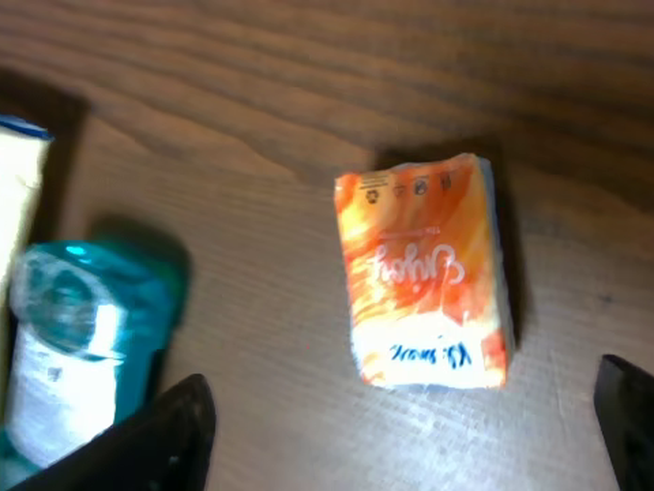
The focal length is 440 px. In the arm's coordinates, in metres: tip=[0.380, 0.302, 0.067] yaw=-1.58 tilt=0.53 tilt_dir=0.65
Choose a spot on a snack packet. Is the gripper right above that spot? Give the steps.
Snack packet: at (431, 318)
Going straight down, the gripper lands at: (442, 354)
Error right in the picture ~ -0.003 m
Error up in the picture ~ 0.012 m
Picture right, in the arm's axes = (cos(yaw), sin(yaw)) = (cos(-1.58), sin(-1.58)) = (-0.009, -1.000)
Picture up, in the arm's axes = (-sin(yaw), cos(yaw)) = (1.000, -0.009)
Move = error right * picture right + error up * picture up = -0.003 * (-0.009, -1.000) + 0.012 * (1.000, -0.009) = (0.012, 0.003) m
New position = tip + move = (0.380, 0.302) + (0.012, 0.003) = (0.392, 0.305) m
Distance to move = sqrt(0.012**2 + 0.003**2) = 0.012 m
Lined up (within 0.02 m)? 0.012 < 0.02, so yes
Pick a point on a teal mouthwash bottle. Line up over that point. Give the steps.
Teal mouthwash bottle: at (94, 293)
Going straight down, the gripper lands at: (442, 354)
Error right in the picture ~ -0.147 m
Error up in the picture ~ 0.013 m
Picture right, in the arm's axes = (cos(yaw), sin(yaw)) = (cos(-1.58), sin(-1.58)) = (-0.009, -1.000)
Picture up, in the arm's axes = (-sin(yaw), cos(yaw)) = (1.000, -0.009)
Move = error right * picture right + error up * picture up = -0.147 * (-0.009, -1.000) + 0.013 * (1.000, -0.009) = (0.014, 0.147) m
New position = tip + move = (0.380, 0.302) + (0.014, 0.147) = (0.394, 0.449) m
Distance to move = sqrt(0.014**2 + 0.147**2) = 0.148 m
Lined up before moving (within 0.02 m)? 0.148 >= 0.02, so no
